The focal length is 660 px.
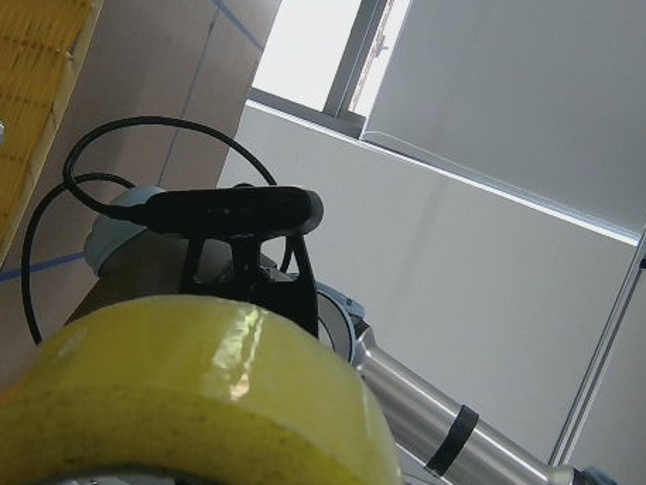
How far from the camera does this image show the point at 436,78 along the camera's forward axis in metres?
2.395

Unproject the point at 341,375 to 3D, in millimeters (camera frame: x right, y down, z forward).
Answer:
(5, 37, 186)

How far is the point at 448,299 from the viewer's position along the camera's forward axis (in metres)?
2.449

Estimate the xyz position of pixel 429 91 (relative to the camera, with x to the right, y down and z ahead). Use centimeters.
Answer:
(39.3, -56.1, 240.6)

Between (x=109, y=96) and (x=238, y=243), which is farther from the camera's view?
(x=109, y=96)

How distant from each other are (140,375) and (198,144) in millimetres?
1104

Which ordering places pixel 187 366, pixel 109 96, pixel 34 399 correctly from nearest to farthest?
pixel 34 399 < pixel 187 366 < pixel 109 96

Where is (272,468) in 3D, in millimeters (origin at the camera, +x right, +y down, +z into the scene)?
(-11, 49, 146)

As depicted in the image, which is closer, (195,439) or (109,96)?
(195,439)

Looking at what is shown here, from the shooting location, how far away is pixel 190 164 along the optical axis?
3.922 ft

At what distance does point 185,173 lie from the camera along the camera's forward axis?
1.194m

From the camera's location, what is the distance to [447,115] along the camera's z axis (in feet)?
7.906

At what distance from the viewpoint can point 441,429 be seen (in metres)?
0.721

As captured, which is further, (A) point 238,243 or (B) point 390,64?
(B) point 390,64

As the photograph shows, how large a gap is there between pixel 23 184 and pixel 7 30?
123mm

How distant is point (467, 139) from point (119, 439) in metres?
2.392

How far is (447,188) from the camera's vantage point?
2.394 metres

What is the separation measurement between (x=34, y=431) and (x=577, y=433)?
1.505 m

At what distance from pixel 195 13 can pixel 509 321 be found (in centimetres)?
183.6

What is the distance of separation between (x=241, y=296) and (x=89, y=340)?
0.824 feet

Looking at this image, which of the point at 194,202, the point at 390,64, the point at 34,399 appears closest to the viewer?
the point at 34,399

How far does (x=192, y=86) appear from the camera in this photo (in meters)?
1.052

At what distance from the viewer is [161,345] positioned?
14.8cm
